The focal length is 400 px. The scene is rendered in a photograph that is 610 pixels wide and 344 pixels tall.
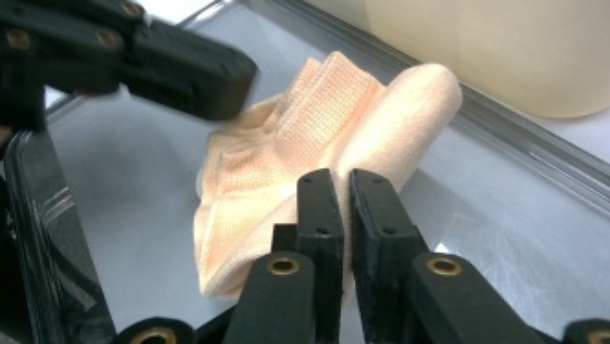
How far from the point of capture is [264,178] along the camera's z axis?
0.450ft

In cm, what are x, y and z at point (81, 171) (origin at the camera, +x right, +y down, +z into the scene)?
(-12.4, 0.0, 22.1)

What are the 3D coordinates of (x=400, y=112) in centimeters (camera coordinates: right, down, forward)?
(2.4, -1.5, 10.0)

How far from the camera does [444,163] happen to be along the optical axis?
16.0 centimetres

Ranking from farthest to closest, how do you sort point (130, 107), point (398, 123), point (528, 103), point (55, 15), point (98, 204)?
point (130, 107), point (98, 204), point (528, 103), point (55, 15), point (398, 123)

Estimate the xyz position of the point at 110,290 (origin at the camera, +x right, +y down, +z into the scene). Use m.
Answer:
(-0.082, 0.050, 0.168)

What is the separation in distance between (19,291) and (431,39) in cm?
41.2

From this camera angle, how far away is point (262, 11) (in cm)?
27.0

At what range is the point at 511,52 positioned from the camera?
0.476ft

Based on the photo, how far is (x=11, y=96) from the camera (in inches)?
4.68

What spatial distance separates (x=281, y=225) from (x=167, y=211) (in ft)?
0.375

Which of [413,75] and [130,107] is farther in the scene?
[130,107]

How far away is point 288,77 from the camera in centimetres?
22.0

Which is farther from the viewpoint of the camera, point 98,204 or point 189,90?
point 98,204

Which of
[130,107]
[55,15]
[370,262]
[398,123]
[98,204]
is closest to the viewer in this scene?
[370,262]

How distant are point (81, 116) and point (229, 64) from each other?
0.167 metres

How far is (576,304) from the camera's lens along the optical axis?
0.118 metres

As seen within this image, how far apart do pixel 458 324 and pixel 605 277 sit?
9.8 cm

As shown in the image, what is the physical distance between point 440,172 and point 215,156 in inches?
3.47

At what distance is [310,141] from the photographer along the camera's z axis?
13.4cm

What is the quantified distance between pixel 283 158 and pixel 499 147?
87 mm

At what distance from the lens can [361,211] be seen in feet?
0.274

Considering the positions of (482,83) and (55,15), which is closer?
(55,15)
